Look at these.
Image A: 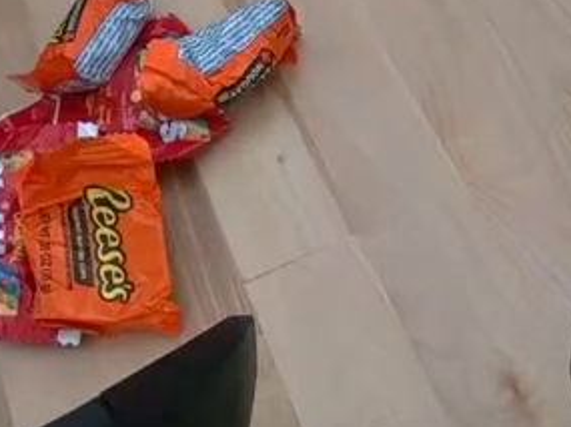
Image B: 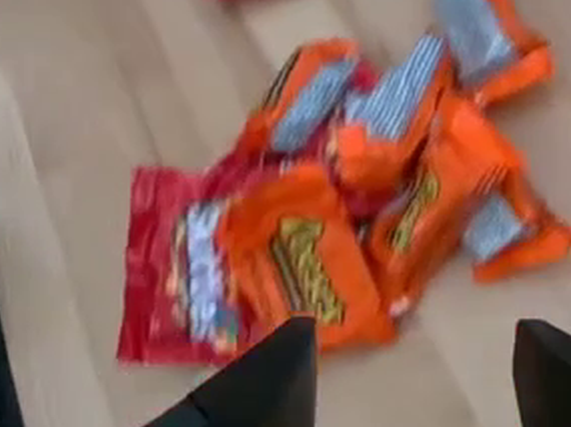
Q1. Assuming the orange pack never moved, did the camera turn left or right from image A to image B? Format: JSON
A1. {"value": "left"}

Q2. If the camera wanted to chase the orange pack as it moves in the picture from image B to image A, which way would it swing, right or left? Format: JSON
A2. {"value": "left"}

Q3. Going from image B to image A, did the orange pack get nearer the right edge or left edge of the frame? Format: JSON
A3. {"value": "left edge"}

